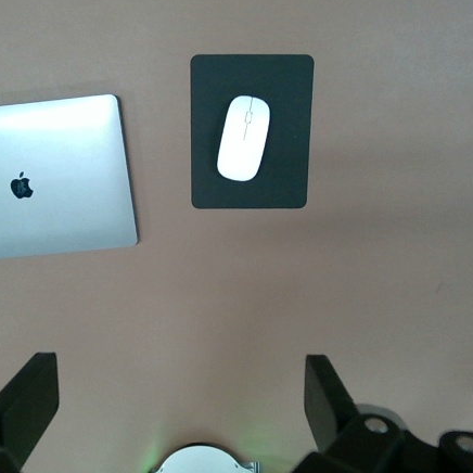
Between the mouse and the silver laptop, which is tinier in actual size?
Answer:
mouse
The mouse is the target. Which way does the silver laptop have to move in the image to reach it, right or left?
Answer:
right
